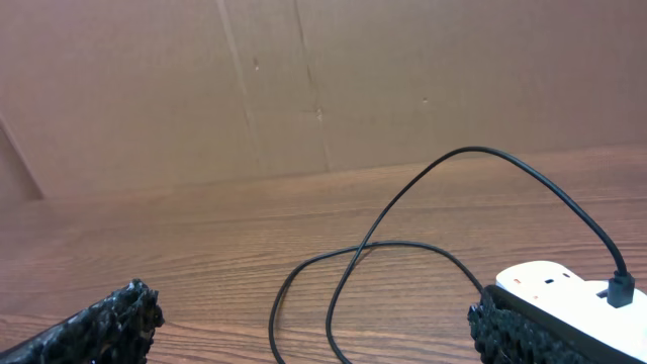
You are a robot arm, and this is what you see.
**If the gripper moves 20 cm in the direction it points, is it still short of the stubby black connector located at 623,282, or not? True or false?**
False

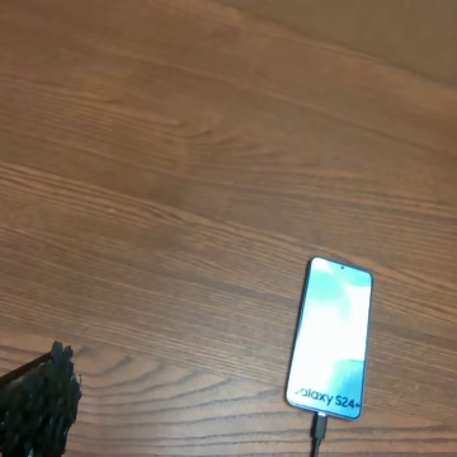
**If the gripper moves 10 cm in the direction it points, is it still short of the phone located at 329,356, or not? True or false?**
True

